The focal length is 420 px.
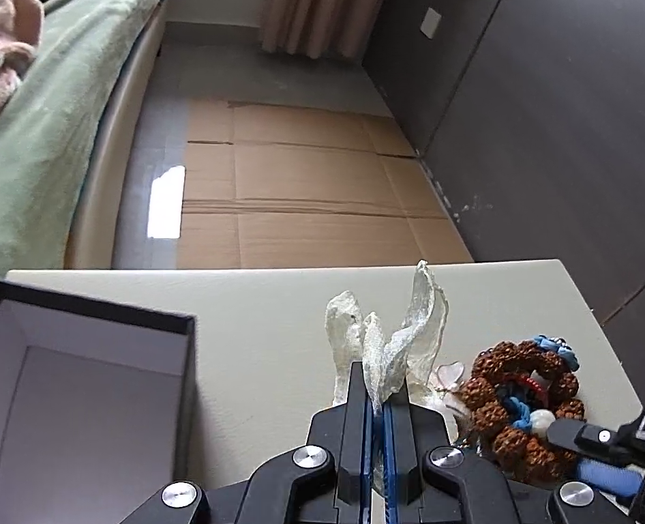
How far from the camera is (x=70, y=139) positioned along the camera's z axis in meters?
0.365

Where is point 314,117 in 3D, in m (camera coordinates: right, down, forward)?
(-0.031, -0.451, 1.261)

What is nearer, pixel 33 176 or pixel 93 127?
pixel 33 176

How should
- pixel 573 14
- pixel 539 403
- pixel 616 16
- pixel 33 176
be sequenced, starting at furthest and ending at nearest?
pixel 573 14, pixel 616 16, pixel 33 176, pixel 539 403

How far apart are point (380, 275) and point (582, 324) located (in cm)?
17.8

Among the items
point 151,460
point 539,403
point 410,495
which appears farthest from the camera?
point 539,403

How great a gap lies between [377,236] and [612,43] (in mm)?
667

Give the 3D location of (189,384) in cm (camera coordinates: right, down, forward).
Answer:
(-5.6, 5.0, 16.4)

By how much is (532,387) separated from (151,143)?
105.1 cm

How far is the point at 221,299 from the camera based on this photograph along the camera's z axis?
245mm

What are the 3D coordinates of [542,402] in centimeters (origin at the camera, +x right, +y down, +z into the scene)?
(13.0, 8.5, 21.8)

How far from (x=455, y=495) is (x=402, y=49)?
1.483m

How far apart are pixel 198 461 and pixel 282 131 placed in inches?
43.25

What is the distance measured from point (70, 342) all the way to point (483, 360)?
0.227 metres

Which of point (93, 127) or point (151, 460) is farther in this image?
point (93, 127)

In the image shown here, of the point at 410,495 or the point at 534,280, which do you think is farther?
the point at 534,280

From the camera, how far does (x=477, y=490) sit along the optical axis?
6.3 cm

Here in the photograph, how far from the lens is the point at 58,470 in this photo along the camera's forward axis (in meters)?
0.153

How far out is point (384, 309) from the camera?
0.876ft

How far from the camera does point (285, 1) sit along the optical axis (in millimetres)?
1257

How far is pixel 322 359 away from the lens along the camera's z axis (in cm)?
23.4

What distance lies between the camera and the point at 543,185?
76.7 centimetres

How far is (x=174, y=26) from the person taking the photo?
136.3 cm
